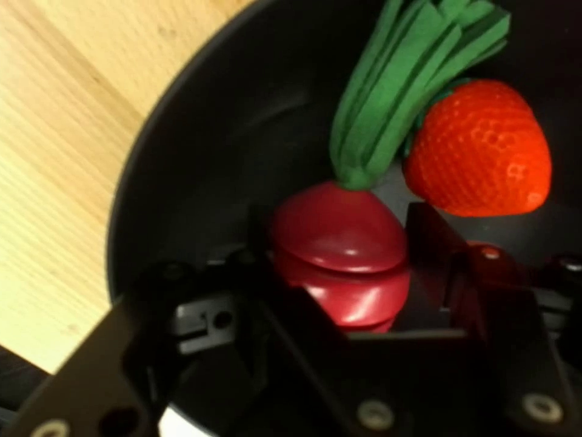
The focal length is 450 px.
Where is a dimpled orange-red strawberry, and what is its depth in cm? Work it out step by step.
Pixel: (476, 167)
Edge pixels: (471, 81), (480, 216)
Span in the image = √((480 - 471)² + (216 - 81)²) = 135 px
Actual span ≈ 4.3 cm
Distance from the camera = focal length · actual span / span in the image = 450 · 4.3 / 135 = 14.3 cm
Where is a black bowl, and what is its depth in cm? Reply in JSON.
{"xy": [228, 152], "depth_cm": 15.0}
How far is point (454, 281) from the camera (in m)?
0.122
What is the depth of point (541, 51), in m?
0.138
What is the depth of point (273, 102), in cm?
14.8
